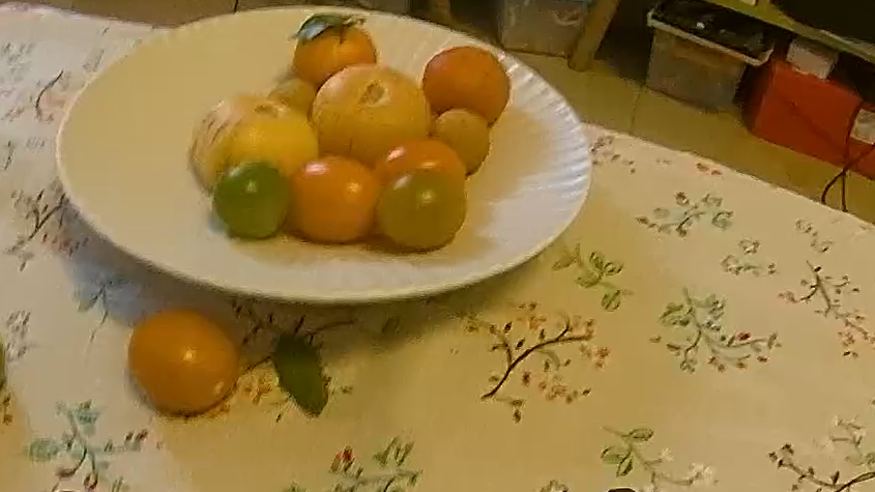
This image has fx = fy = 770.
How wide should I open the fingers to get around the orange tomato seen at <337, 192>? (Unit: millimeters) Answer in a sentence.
The breadth of the orange tomato seen at <337, 192> is about 31 mm.
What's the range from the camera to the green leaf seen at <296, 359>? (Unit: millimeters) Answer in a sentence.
The scene depth at the green leaf seen at <296, 359> is 261 mm.
